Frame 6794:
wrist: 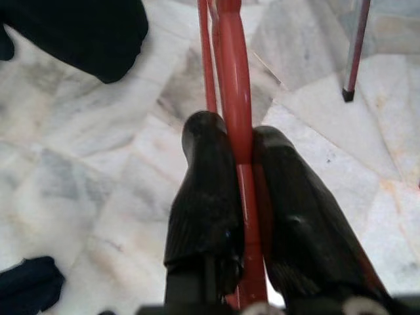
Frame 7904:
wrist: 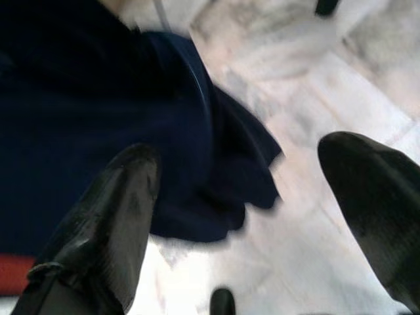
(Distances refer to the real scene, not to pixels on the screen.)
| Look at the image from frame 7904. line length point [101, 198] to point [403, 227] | 7 cm |
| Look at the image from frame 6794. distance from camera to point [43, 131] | 79 cm |
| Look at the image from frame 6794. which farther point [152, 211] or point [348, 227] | Point [152, 211] |
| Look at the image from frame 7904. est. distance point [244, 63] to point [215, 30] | 21 cm |
